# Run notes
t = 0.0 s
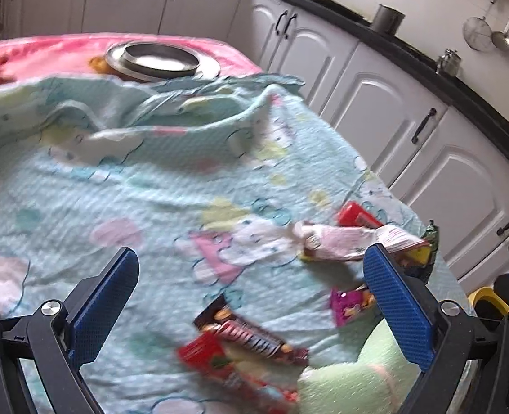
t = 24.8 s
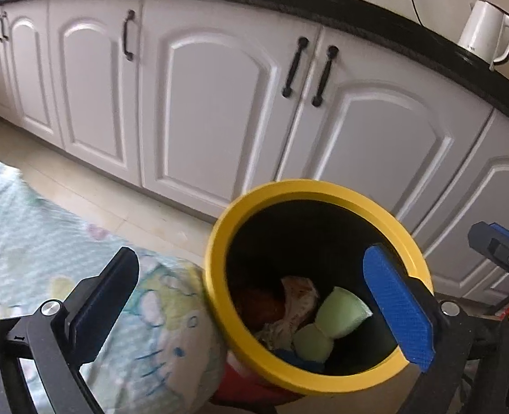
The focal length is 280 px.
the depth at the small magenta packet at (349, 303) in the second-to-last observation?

About 211mm.

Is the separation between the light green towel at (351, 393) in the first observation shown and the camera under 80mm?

No.

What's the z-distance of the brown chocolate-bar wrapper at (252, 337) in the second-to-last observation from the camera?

About 170mm.

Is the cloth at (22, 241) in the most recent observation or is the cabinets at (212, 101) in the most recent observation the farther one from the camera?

The cabinets.

